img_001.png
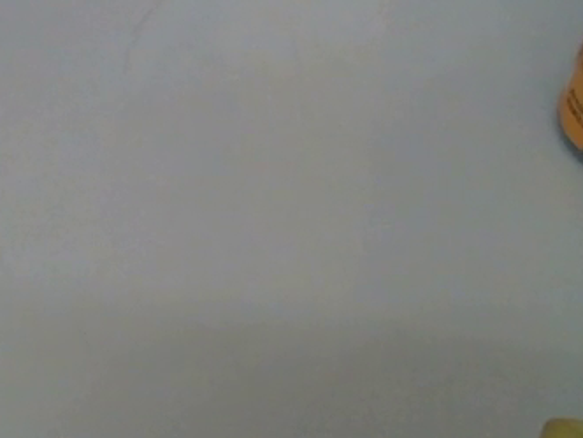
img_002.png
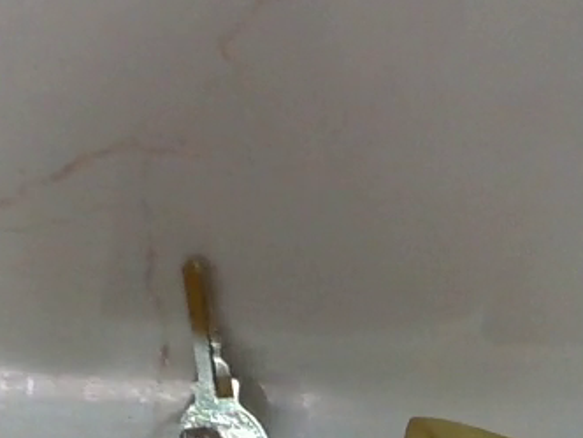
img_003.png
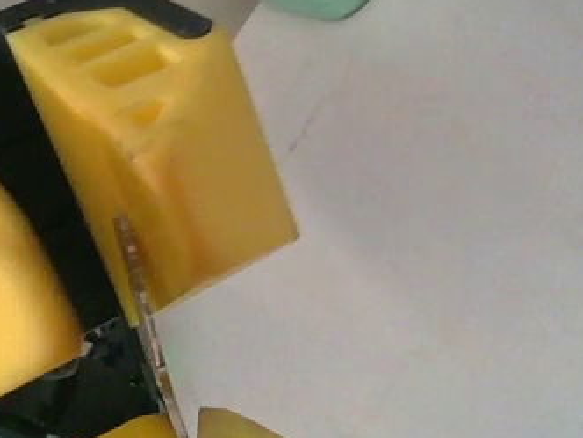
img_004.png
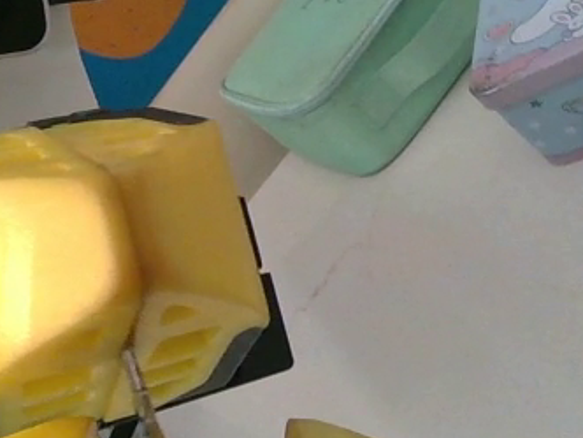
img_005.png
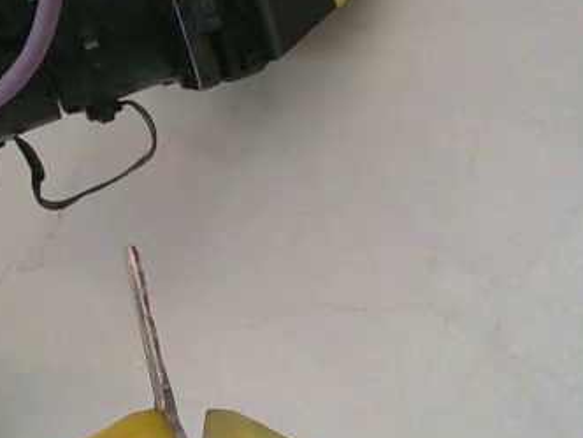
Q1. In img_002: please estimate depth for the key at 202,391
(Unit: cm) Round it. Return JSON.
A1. {"estimate_cm": 11}

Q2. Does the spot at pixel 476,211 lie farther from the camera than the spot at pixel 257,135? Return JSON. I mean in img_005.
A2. {"estimate": false}

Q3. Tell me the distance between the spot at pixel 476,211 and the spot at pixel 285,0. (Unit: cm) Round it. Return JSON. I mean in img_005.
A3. {"estimate_cm": 12}

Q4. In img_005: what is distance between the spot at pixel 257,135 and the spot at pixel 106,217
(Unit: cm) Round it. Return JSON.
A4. {"estimate_cm": 14}

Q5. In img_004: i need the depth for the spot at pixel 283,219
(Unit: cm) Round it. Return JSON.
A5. {"estimate_cm": 65}

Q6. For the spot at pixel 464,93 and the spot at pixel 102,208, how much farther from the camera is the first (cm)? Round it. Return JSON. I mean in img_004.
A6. {"estimate_cm": 48}

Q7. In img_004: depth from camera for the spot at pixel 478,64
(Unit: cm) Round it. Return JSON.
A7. {"estimate_cm": 42}

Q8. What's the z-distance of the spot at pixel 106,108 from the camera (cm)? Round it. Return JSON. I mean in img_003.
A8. {"estimate_cm": 8}

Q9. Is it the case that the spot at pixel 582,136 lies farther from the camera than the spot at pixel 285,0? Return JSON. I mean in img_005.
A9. {"estimate": false}

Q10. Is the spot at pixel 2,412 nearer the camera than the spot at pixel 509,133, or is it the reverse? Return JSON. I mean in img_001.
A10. {"estimate": "spot at pixel 2,412"}

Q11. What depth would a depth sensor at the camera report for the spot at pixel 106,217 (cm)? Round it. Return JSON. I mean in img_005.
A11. {"estimate_cm": 45}

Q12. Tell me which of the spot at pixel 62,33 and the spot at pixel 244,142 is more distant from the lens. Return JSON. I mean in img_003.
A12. {"estimate": "spot at pixel 62,33"}

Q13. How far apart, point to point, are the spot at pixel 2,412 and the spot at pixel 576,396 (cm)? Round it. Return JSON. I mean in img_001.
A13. {"estimate_cm": 14}

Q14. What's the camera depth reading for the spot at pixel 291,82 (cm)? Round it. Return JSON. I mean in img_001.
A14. {"estimate_cm": 24}

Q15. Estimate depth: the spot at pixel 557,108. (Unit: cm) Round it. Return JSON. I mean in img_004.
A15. {"estimate_cm": 40}

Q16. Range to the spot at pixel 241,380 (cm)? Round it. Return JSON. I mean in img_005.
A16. {"estimate_cm": 32}

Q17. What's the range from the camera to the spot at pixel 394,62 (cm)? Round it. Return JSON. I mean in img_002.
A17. {"estimate_cm": 11}

